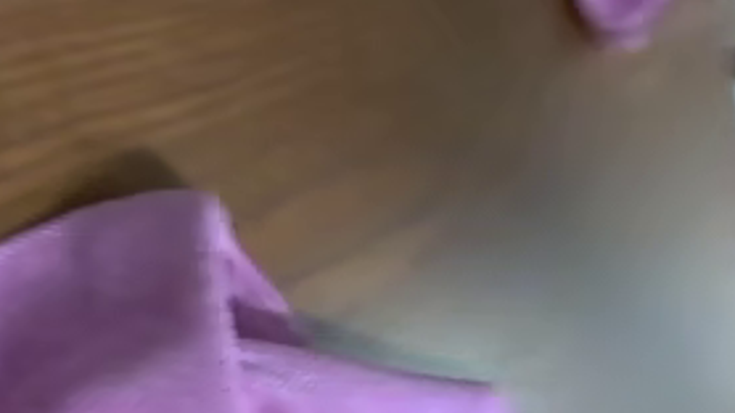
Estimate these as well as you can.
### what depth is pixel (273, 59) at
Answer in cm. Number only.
29.1

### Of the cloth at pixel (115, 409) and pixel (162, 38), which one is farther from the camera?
pixel (162, 38)

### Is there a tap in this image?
no

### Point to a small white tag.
not in the image

